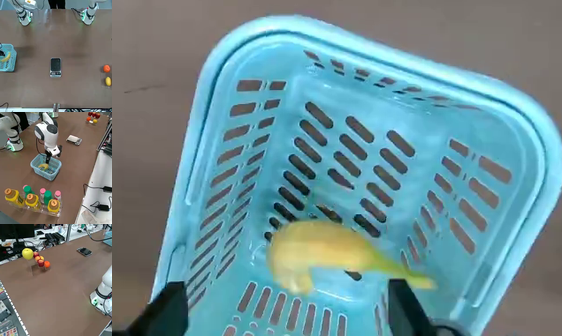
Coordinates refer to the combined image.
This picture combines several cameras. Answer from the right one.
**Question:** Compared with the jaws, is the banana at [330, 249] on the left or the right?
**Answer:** right

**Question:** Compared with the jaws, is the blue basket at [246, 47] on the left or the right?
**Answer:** left

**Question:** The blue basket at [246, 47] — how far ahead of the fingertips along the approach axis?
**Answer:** approx. 3.9 centimeters

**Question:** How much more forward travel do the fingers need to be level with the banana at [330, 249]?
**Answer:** approx. 12.5 centimeters

